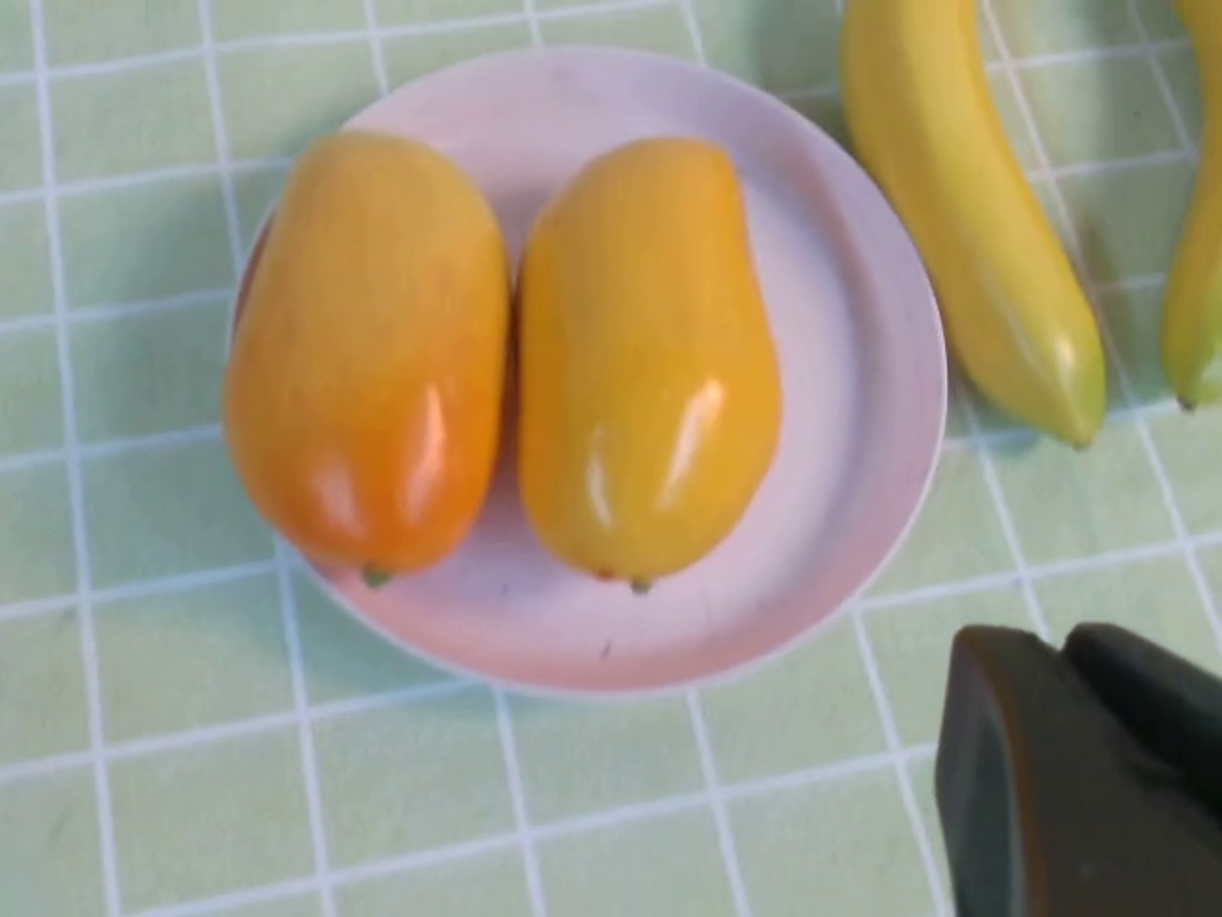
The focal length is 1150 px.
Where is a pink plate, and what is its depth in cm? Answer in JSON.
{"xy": [499, 612], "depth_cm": 29.5}
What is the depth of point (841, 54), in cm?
35.1
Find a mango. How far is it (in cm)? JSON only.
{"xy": [646, 348], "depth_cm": 25.6}
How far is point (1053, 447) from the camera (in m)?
0.321
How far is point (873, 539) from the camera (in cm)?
30.1
